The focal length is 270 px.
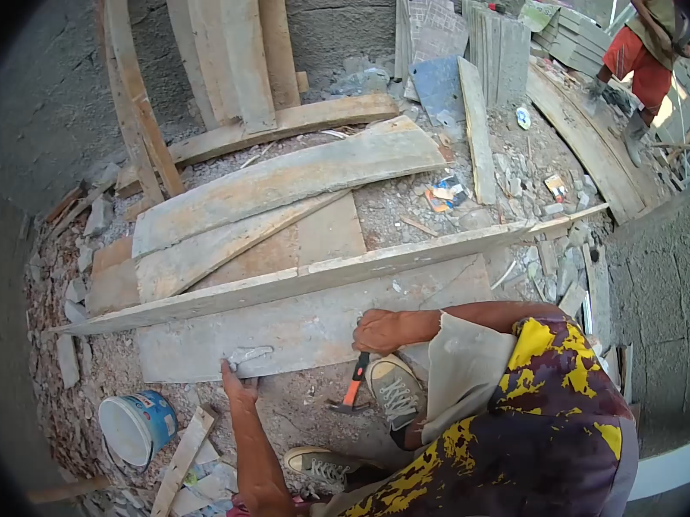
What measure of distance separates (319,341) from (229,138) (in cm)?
68.2

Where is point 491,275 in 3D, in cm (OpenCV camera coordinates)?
(39.4, 4.7, 63.8)

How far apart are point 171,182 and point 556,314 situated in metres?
0.943

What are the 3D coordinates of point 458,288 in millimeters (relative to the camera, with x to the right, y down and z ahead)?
(267, 70, 586)

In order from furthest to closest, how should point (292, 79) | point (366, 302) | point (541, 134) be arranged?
point (541, 134), point (292, 79), point (366, 302)

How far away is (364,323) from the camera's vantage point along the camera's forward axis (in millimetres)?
465

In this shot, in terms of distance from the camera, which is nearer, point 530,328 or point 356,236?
point 530,328

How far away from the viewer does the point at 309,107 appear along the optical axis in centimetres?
75.6

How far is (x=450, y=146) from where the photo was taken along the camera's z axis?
0.759 metres

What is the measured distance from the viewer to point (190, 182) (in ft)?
2.596

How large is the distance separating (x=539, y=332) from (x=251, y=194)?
0.661 meters

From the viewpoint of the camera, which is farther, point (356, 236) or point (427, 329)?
point (356, 236)

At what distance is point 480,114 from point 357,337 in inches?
30.43

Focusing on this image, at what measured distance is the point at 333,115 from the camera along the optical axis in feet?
2.466

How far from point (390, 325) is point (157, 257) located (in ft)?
2.132

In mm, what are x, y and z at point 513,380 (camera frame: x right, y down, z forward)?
(171, 125, 211)

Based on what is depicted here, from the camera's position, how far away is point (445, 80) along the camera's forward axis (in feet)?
2.392

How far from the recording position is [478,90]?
0.699m

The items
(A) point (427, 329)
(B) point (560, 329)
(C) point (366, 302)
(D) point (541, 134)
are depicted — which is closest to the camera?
(B) point (560, 329)

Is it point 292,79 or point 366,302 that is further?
point 292,79

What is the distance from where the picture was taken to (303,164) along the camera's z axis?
0.657 metres

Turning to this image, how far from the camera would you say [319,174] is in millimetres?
632

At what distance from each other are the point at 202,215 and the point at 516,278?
87.6cm
